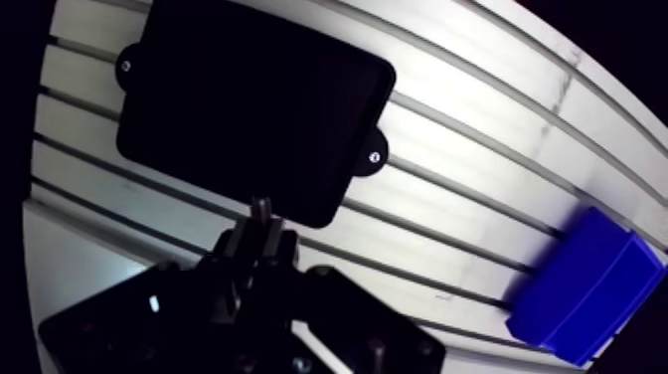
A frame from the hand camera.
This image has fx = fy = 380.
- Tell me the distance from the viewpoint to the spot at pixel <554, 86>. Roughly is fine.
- 0.29 meters.
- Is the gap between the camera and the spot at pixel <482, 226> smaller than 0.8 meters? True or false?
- True.
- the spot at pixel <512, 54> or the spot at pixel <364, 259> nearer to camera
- The spot at pixel <512, 54>.
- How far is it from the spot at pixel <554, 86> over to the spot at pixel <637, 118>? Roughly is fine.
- 0.13 meters.
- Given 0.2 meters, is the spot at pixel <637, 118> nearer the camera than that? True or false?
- False.
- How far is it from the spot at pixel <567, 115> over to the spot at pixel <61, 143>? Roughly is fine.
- 0.49 meters.
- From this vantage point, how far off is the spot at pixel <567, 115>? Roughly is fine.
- 0.30 meters.
